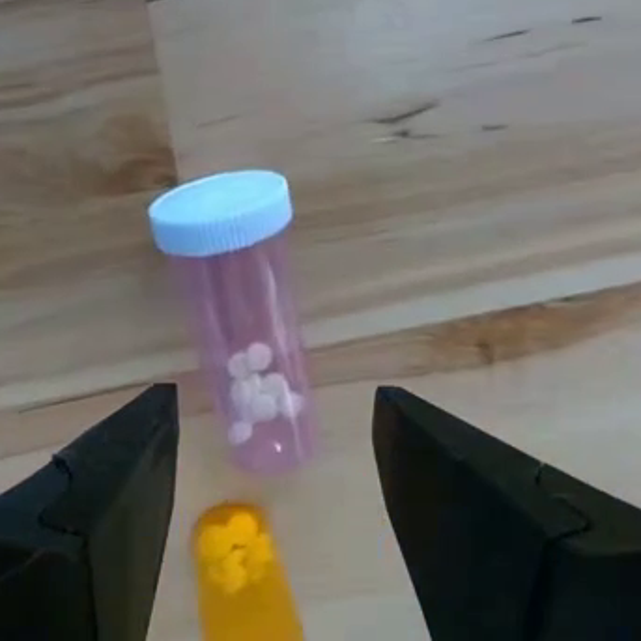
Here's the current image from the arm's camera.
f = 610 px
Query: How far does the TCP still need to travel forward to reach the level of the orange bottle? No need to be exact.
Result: About 23 millimeters
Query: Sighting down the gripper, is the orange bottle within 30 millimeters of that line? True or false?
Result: False
